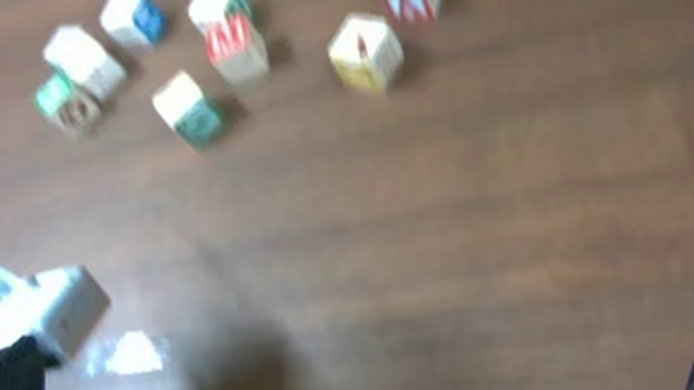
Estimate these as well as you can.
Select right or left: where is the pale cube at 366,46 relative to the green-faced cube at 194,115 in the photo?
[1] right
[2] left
1
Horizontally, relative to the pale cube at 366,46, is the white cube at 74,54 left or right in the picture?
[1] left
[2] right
1
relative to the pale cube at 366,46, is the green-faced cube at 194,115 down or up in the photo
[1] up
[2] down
2
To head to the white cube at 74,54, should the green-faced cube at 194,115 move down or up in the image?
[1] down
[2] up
2
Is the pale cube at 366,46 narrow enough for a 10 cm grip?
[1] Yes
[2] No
1
